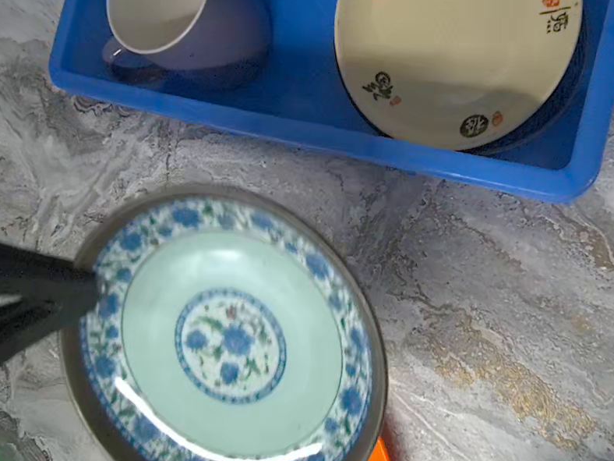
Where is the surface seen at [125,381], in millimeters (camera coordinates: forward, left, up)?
(262, 85, -67)

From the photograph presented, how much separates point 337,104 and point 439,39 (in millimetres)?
86

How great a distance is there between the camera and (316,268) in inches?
8.56

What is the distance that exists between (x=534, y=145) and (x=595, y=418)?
15.6 cm

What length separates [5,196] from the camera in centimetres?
54.9

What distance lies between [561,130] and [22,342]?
298 mm

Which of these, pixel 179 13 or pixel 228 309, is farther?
pixel 179 13

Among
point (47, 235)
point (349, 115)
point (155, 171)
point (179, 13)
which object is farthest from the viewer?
point (47, 235)

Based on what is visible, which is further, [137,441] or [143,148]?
[143,148]

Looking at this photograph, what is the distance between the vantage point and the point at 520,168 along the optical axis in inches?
9.20

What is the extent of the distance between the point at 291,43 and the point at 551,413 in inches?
12.05

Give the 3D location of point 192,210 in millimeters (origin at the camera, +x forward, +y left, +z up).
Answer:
(224, 46, 8)

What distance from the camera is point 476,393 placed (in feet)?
1.069

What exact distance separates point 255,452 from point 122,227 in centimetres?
11.5

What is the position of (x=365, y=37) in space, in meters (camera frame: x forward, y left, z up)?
(0.352, -0.041, 0.124)

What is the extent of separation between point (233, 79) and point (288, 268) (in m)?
0.225

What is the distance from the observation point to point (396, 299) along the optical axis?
1.171ft

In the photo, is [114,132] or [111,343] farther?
[114,132]

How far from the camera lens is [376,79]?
13.82 inches

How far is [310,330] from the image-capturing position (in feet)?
0.758

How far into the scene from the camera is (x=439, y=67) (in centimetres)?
33.9

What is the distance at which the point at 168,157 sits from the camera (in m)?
0.459

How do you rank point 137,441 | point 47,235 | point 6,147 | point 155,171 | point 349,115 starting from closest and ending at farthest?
point 137,441, point 349,115, point 155,171, point 47,235, point 6,147
